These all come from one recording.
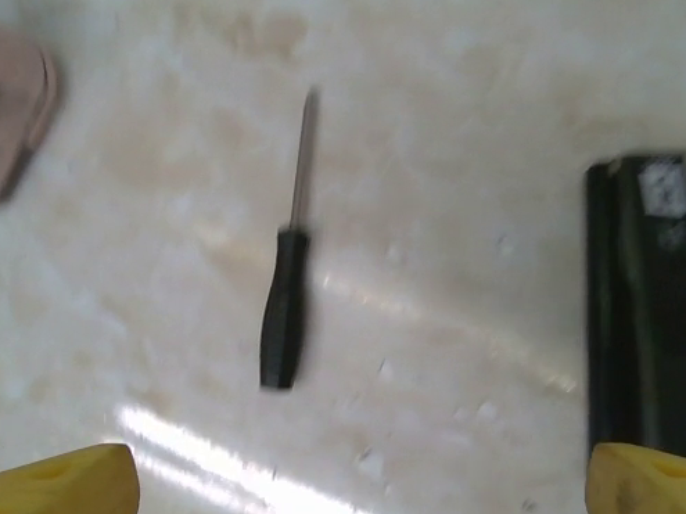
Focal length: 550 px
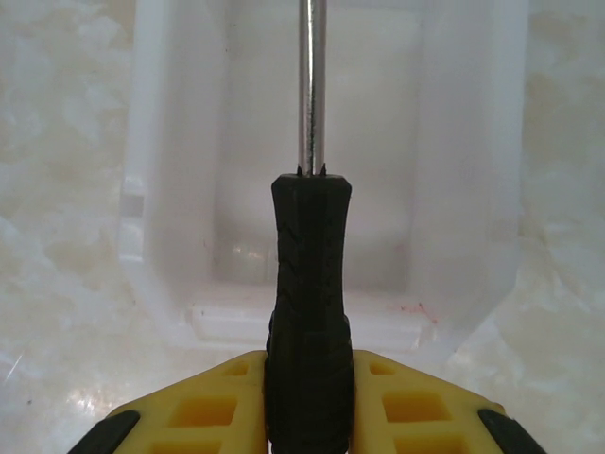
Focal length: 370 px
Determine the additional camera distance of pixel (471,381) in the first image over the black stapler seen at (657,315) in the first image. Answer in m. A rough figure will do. 0.05 meters
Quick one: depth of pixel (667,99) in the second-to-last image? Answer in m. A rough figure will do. 0.24 meters
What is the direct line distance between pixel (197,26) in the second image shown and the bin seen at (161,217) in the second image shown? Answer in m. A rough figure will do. 0.08 meters
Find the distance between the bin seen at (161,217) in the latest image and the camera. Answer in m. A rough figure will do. 0.12 meters
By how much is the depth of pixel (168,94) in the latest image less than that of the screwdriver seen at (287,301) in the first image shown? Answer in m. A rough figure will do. 0.13 meters
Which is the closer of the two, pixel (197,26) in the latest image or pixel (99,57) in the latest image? pixel (197,26) in the latest image
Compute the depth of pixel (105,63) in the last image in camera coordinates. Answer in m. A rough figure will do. 0.19 meters
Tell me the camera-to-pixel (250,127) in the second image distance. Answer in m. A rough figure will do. 0.19 meters
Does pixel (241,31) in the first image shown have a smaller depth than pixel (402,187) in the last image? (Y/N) N
